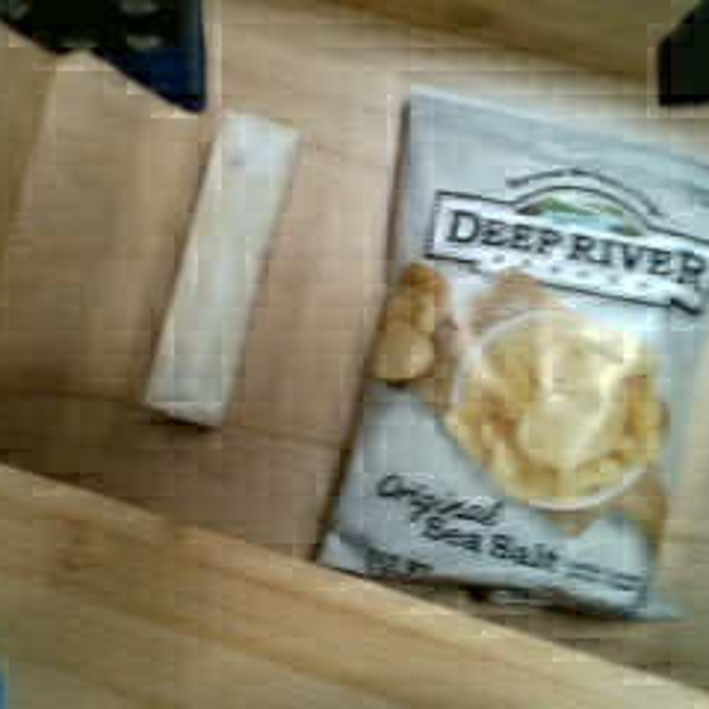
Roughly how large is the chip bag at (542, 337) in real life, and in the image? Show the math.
Real size: about 17.4 cm
Edge pixels: (486, 587), (589, 134)
Size in the image = sqrt((589 - 486)^2 + (587 - 134)^2) = 465 px
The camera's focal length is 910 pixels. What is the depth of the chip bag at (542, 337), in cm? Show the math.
Depth = focal length * real size / size in the image = 910 * 17.4 / 465 = 34.1 cm
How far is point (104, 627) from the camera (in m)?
0.28
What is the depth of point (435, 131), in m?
0.35
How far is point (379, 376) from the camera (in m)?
0.35
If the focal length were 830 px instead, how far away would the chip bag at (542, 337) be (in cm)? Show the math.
Depth = focal length * real size / size in the image = 830 * 17.4 / 465 = 31.1 cm
